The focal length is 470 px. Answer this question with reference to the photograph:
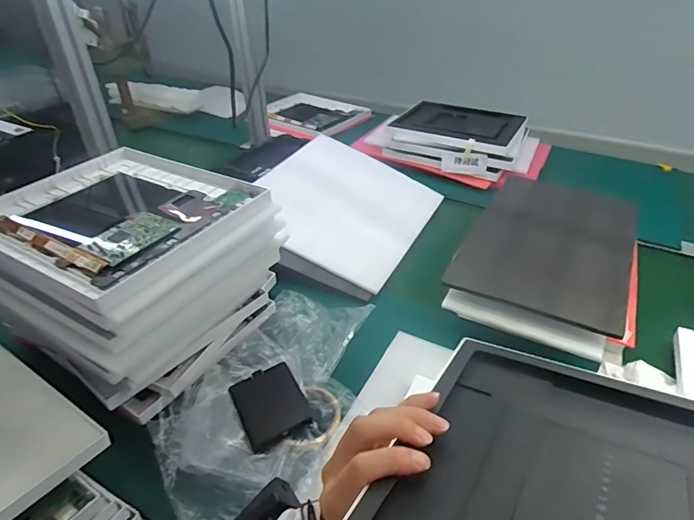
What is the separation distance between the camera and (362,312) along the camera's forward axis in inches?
27.27

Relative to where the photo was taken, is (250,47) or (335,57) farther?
(335,57)

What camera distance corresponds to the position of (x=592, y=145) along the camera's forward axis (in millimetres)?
1306

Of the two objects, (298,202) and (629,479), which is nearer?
(629,479)

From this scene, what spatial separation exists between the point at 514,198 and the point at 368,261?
292mm

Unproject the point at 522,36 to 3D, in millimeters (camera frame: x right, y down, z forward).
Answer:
(930, -1179, 2433)

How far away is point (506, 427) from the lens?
12.39 inches

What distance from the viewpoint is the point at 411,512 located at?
261mm

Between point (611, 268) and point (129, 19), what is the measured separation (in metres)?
1.442

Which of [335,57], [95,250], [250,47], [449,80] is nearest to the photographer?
[95,250]

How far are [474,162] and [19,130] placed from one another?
1.051m

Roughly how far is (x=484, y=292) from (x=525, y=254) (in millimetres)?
86

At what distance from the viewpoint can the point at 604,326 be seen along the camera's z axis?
0.590m

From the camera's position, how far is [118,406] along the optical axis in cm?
59.7

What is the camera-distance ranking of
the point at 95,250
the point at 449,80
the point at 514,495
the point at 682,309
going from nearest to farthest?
the point at 514,495
the point at 95,250
the point at 682,309
the point at 449,80

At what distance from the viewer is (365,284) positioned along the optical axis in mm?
794

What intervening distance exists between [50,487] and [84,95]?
681 mm

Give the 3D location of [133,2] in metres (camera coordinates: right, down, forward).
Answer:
(-0.596, -0.723, 1.364)

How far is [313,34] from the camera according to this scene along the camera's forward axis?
179.7 cm

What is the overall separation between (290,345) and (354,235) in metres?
0.267

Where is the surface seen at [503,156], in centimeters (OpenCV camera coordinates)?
(35.2, -23.3, 103.4)

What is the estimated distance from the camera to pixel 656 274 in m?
0.830

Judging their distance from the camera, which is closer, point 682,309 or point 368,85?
point 682,309
